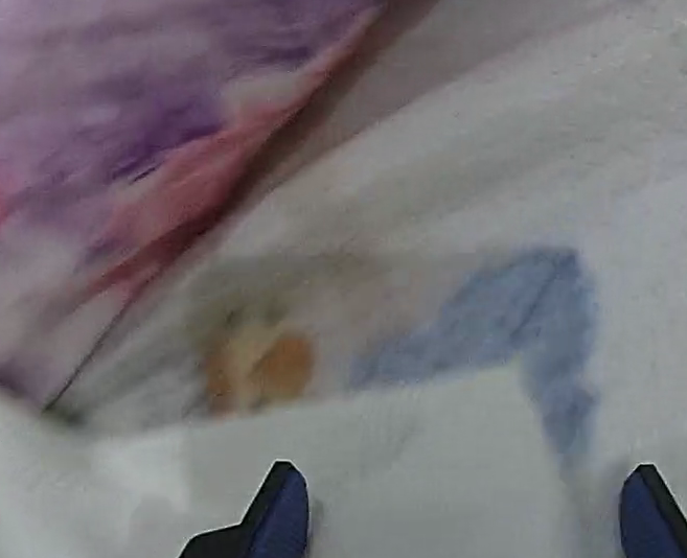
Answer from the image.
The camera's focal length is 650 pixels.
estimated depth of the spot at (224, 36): 145 millimetres
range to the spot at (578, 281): 140 millimetres
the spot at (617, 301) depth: 134 millimetres
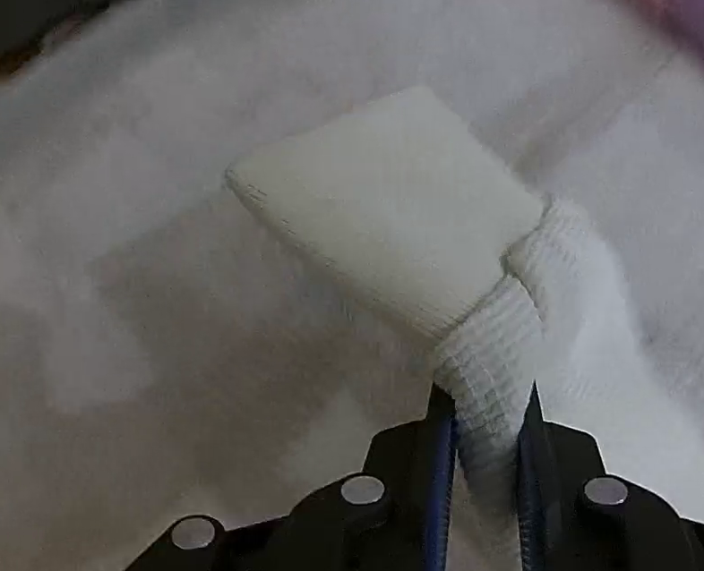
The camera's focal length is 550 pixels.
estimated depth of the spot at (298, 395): 245 millimetres
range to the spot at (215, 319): 263 millimetres
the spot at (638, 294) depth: 252 millimetres
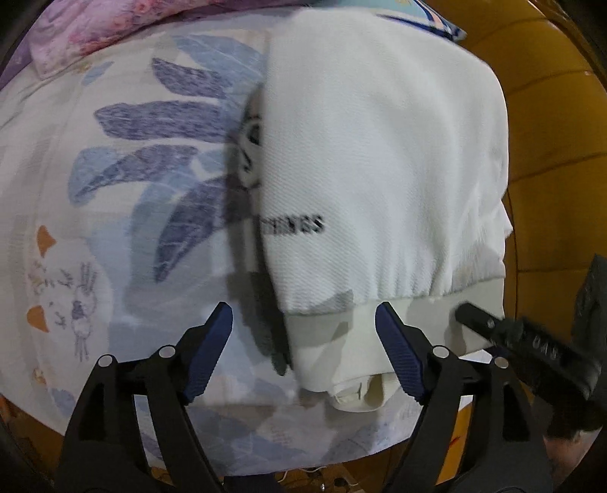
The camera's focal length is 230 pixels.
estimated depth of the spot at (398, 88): 126 millimetres
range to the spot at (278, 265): 133 millimetres
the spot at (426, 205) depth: 147 millimetres
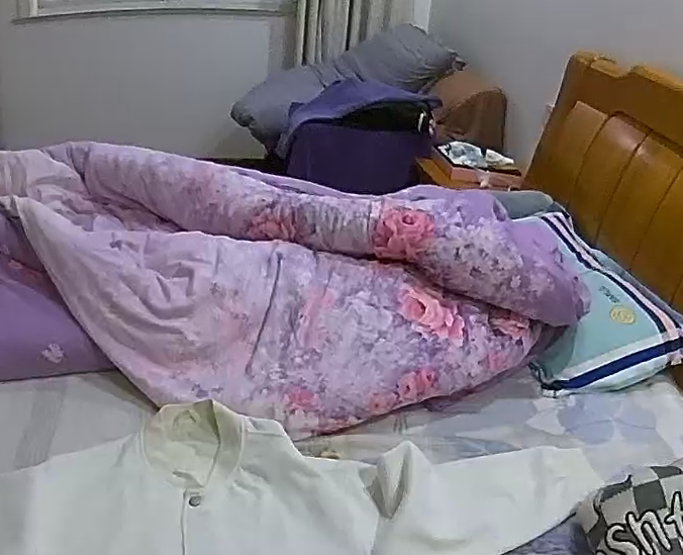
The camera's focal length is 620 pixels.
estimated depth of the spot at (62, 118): 2994 millimetres
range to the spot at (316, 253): 1146 millimetres
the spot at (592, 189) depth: 1620 millimetres
